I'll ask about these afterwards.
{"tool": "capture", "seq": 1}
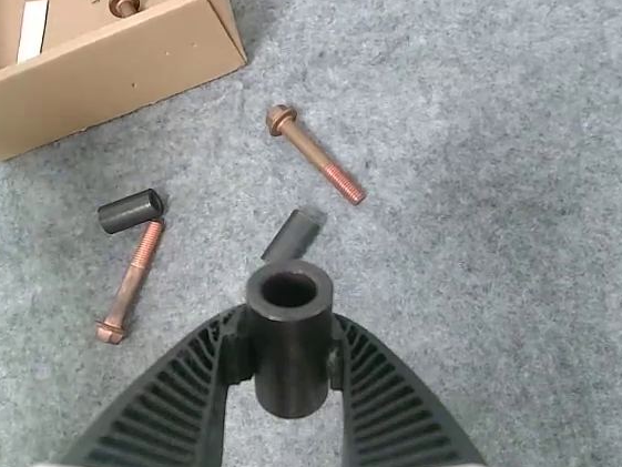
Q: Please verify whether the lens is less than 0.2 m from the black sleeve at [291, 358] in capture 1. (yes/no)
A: yes
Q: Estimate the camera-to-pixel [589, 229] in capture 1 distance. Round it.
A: ~0.26 m
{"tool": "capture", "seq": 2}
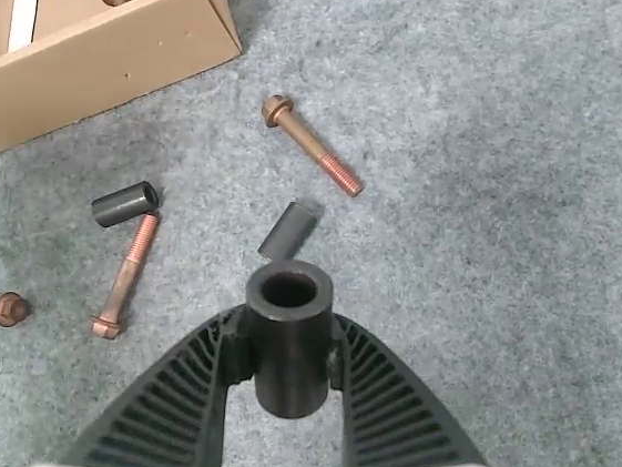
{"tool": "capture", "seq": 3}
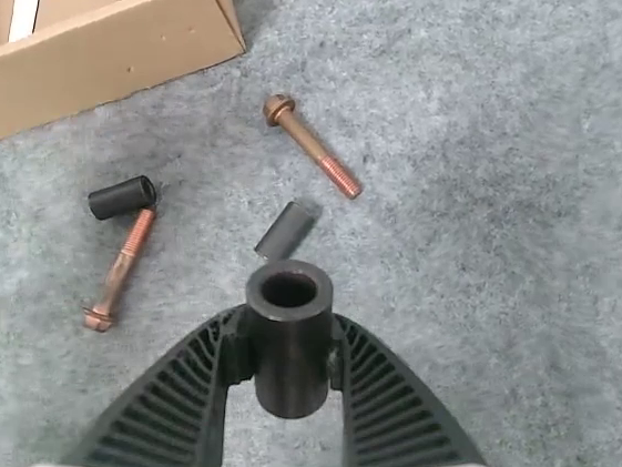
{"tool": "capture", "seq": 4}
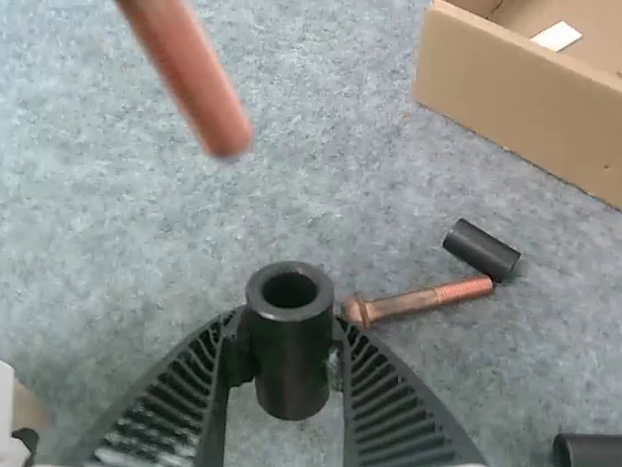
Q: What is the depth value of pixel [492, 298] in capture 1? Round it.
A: ~0.26 m
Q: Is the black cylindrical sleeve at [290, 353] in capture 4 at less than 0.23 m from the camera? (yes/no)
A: yes
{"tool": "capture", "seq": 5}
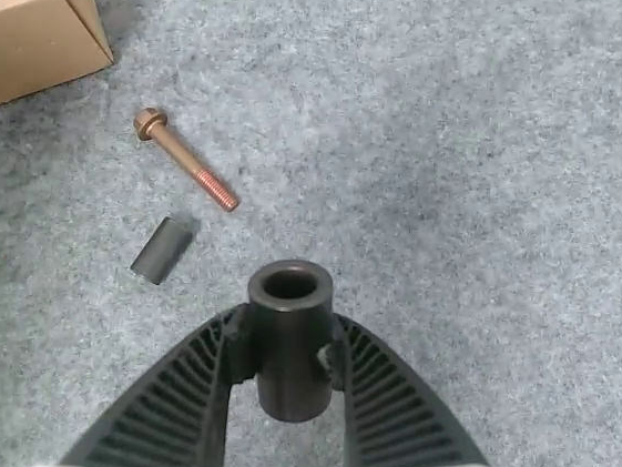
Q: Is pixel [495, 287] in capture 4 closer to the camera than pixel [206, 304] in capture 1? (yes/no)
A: yes
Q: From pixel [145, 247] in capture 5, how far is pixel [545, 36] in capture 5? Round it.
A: ~0.27 m
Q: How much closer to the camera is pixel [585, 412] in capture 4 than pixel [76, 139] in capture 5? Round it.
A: 0.08 m
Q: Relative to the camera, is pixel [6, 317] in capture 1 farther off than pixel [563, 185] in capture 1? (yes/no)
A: yes
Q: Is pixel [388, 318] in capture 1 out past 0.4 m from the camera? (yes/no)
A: no
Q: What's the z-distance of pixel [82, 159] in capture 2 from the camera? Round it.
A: ~0.33 m
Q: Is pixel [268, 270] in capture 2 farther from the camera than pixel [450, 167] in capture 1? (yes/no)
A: no
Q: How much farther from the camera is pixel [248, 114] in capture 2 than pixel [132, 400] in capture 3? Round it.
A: 0.21 m
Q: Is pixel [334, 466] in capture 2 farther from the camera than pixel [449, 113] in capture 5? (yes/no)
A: no
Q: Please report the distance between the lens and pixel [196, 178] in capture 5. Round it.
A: ~0.28 m
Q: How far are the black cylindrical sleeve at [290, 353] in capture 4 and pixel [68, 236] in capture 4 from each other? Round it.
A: ~0.21 m
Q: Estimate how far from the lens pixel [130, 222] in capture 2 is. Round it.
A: ~0.31 m
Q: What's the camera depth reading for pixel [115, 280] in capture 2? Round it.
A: ~0.29 m
